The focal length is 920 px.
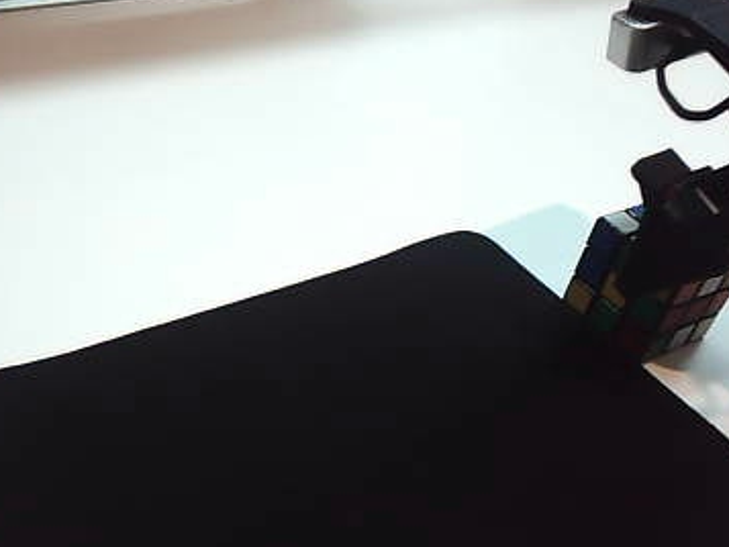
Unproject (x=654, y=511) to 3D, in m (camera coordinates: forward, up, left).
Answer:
(0.418, -0.106, -0.128)

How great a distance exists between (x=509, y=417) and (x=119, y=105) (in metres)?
0.33

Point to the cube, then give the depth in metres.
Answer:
[652, 280], 0.476 metres

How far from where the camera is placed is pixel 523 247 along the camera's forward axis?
565mm

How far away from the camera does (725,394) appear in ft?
1.63

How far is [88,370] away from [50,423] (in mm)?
36

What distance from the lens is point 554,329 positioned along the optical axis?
505mm

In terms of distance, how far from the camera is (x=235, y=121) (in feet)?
2.02

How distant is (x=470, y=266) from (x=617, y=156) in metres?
0.20

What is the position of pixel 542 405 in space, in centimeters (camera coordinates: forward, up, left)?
(45.7, -6.4, -8.6)

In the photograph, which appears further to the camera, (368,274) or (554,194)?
(554,194)

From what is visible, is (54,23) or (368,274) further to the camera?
(54,23)

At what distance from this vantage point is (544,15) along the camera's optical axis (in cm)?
85.5

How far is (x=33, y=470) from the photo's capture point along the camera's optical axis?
0.37m

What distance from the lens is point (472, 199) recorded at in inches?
23.54

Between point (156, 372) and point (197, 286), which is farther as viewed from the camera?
point (197, 286)

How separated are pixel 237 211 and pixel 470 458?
20.8 cm

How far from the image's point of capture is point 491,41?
78.9 centimetres
